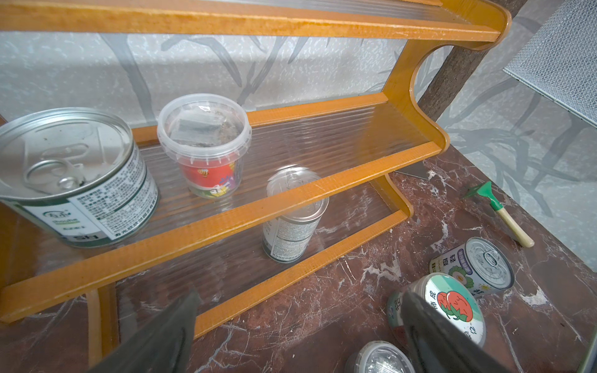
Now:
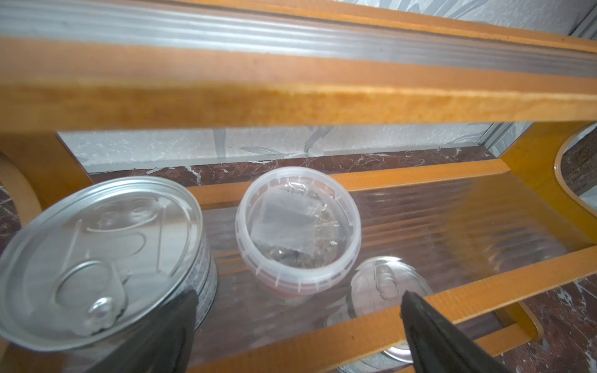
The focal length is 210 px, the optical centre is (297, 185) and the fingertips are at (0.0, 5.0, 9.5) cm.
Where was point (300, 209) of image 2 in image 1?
[208, 121]
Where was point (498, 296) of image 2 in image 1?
[361, 175]
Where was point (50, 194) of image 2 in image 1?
out of view
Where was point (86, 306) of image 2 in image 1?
[53, 183]
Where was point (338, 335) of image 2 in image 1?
[252, 208]
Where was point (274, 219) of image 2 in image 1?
[187, 128]
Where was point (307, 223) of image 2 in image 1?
[212, 129]
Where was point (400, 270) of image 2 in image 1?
[303, 172]
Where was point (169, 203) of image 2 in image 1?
[101, 124]
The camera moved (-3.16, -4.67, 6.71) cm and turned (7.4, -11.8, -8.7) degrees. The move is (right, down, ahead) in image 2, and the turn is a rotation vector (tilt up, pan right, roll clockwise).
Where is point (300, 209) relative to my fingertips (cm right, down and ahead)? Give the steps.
Same point in image 1: (208, 121)
Lens distortion: small, but non-square pixels can throw off triangulation
Depth ≈ 12.3 cm
Right of the camera = (x - centre x) * depth / focal length = (300 - 297) * 12.3 / 210 = 0.2 cm
Down from the camera = (y - centre y) * depth / focal length = (209 - 185) * 12.3 / 210 = 1.4 cm
Offset = (right, down, depth) - fingertips = (0.2, 1.4, 12.3) - (0.0, 5.0, 9.5) = (0.2, -3.6, 2.8) cm
Between the fingers? no
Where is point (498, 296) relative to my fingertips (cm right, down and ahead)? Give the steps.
Same point in image 1: (361, 175)
Lens distortion: small
With the camera's turn undone = (361, 175) rotated by (-7.4, 11.8, 8.7) degrees = (411, 217)
Shift in x = 411 - 498 = -87 px
Pixels from centre = 411 - 297 = 114 px
Depth = (focal length * move right - pixels from centre * move ahead) / shift = (210 * (-3.16) - 114 * 6.71) / (-87) = (-663.6 - 764.94) / (-87) = -1428.54 / (-87) = 16.4 cm
Right of the camera ≈ 15.8 cm
Down from the camera ≈ 8.2 cm
Offset = (right, down, depth) - fingertips = (15.8, 8.2, 16.4) - (0.0, 5.0, 9.5) = (15.8, 3.2, 6.9) cm
Between the fingers? no
